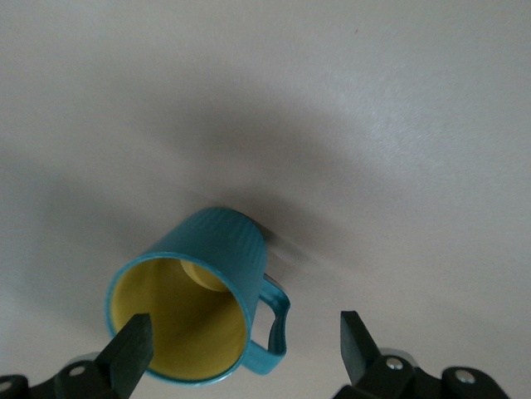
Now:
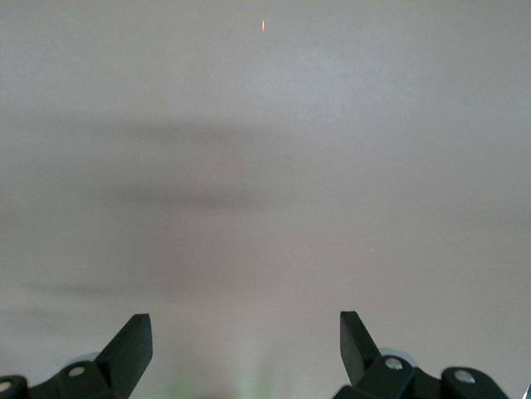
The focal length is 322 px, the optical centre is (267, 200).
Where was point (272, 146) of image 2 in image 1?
[285, 165]
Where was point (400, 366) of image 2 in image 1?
on the gripper
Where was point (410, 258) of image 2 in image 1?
out of view
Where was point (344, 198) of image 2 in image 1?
[386, 326]
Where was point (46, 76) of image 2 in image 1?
out of view
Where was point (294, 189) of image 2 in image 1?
[295, 268]
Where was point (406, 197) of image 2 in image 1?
[514, 380]
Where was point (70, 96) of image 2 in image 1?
out of view
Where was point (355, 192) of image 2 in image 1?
[413, 325]
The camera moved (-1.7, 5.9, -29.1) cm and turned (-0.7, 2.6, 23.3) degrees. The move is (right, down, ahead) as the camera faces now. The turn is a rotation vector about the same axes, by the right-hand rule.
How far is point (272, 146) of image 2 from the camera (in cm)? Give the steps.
Match in image 1: (285, 165)
Lens distortion: small
Without the rotation = (285, 165) rotated by (0.7, -2.6, -23.3) degrees = (255, 160)
Parallax in x = 255 - 272 = -17 px
Pixels from centre = 255 - 267 = -12 px
Depth = (focal length * move right - pixels from centre * move ahead) / parallax = (322 * (-1.7) - (-12) * (-29.1)) / (-17) = (-547.4 - 349.2) / (-17) = -896.6 / (-17) = 52.7 cm
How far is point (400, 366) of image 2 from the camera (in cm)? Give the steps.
Match in image 1: it moves with the camera, so can't triangulate
Depth ≈ 10.1 cm
